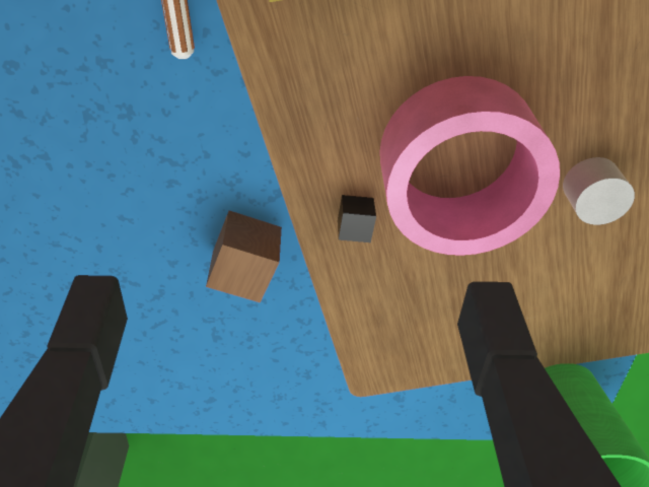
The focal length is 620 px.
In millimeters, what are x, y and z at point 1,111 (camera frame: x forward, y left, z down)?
(384, 205, -84)

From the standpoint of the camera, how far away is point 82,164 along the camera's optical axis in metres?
0.409

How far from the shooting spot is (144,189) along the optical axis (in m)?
0.422

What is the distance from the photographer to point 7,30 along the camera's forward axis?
353 millimetres

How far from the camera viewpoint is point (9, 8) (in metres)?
0.346

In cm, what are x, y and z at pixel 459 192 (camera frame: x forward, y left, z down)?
(42.8, -9.2, -3.5)

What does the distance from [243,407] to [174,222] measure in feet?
0.699

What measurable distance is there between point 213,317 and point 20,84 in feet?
0.732

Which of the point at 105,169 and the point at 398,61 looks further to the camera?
the point at 105,169

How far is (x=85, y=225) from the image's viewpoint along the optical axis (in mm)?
440

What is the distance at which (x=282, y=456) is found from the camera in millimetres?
1850

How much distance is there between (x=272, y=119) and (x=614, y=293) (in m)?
0.296

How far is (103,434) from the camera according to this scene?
5.160 ft

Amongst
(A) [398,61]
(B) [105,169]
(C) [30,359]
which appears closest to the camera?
(A) [398,61]

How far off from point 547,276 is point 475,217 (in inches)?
4.13

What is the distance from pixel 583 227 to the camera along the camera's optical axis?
0.448 m

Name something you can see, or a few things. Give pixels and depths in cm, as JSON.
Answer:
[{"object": "cup", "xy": [603, 425], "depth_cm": 47.6}, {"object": "cylinder", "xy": [597, 191], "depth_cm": 39.9}, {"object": "block", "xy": [356, 218], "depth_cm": 41.2}]

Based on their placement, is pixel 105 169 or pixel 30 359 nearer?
pixel 105 169
